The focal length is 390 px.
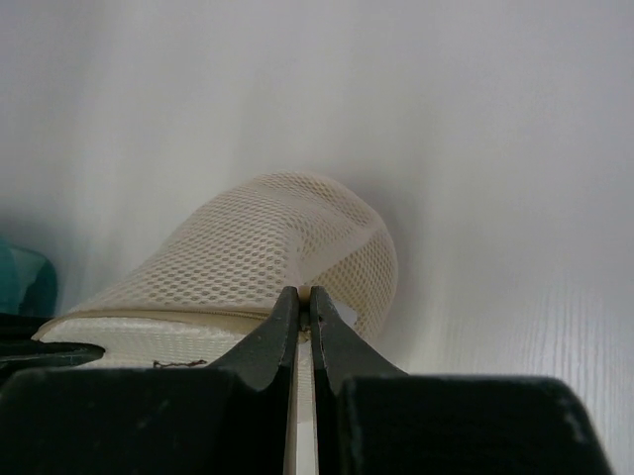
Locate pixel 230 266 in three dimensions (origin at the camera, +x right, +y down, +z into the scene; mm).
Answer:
(-40, 12, 180)

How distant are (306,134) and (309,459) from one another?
0.950 ft

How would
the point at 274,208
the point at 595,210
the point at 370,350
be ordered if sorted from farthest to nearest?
the point at 595,210, the point at 274,208, the point at 370,350

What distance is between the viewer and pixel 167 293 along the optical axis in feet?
0.571

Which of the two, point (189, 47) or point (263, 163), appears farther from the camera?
point (189, 47)

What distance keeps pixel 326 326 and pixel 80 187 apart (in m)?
0.493

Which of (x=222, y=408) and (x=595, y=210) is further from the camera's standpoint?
(x=595, y=210)

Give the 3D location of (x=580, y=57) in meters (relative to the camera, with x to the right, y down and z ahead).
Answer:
(0.201, -0.140, 0.293)

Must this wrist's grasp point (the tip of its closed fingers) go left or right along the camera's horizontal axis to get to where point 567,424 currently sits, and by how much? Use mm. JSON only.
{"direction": "right", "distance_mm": 24}

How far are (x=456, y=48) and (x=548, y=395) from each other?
0.361 meters

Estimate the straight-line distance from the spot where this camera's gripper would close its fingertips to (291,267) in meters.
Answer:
0.035

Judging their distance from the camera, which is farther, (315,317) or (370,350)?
(315,317)

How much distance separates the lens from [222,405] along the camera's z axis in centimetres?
3.2

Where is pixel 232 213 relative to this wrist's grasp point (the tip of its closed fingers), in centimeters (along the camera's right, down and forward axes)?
(-4.3, -3.5, 6.6)

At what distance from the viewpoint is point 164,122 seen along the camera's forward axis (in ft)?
1.460

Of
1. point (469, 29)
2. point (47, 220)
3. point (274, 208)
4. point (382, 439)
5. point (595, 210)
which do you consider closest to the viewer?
point (382, 439)

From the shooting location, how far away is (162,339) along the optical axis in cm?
17.7

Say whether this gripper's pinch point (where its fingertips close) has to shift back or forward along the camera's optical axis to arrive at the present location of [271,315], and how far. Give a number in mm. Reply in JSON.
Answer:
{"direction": "back", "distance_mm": 38}

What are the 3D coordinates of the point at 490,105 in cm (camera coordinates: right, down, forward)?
(14.1, -11.0, 31.2)

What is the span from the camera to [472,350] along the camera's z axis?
0.951ft

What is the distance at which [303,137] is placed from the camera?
37.3 centimetres

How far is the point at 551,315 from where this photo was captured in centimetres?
27.4

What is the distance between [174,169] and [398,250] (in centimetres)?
26.3

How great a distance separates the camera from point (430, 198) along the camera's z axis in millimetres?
319

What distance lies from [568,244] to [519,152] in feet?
0.257

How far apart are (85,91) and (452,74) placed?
463 mm

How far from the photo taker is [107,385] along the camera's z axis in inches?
1.32
